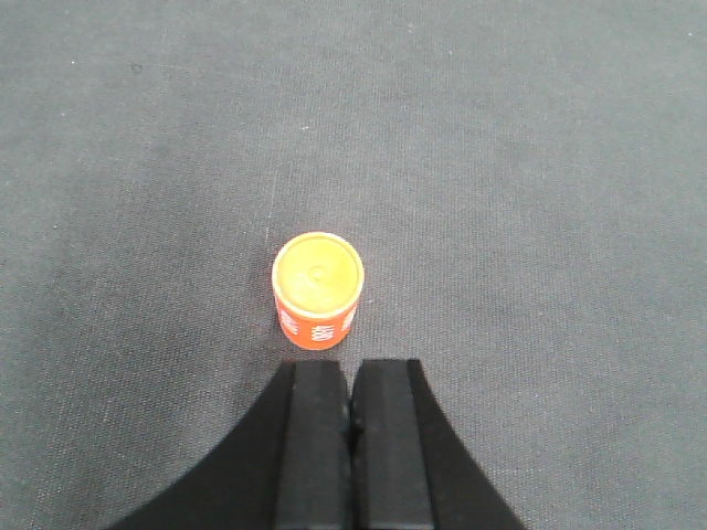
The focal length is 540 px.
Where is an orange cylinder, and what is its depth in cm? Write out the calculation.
Pixel: (317, 269)
Opposite edges: (274, 290), (360, 290)
Size in the image = 360 − 274 = 86 px
Physical size ≈ 4.2 cm
Distance = focal length × physical size / size in the image = 540 × 4.2 / 86 = 26.4 cm
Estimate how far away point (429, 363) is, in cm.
32.8
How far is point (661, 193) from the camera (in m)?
0.383
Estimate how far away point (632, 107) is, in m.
0.412
